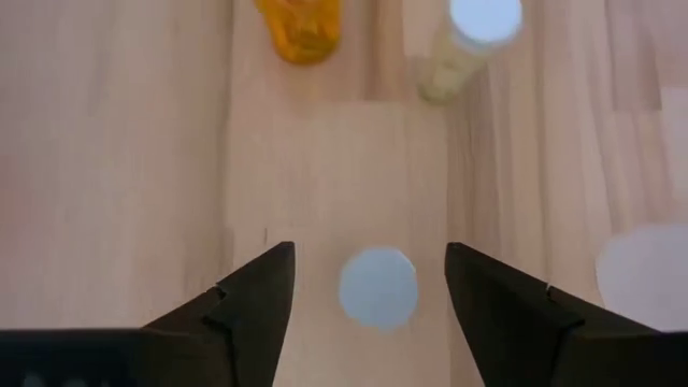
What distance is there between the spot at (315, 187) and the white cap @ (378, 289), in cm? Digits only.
7.9
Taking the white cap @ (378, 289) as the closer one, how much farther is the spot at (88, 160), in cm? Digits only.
6.7
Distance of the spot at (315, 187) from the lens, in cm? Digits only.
17.8
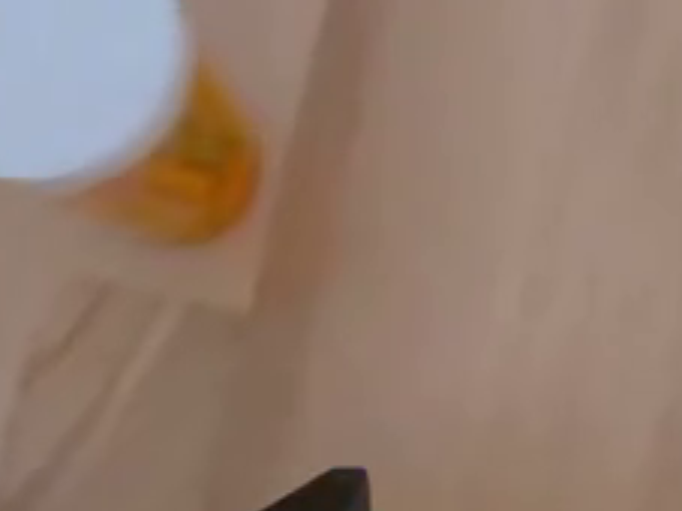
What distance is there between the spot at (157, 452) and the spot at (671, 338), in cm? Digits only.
11.4
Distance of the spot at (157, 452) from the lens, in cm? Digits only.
21.9
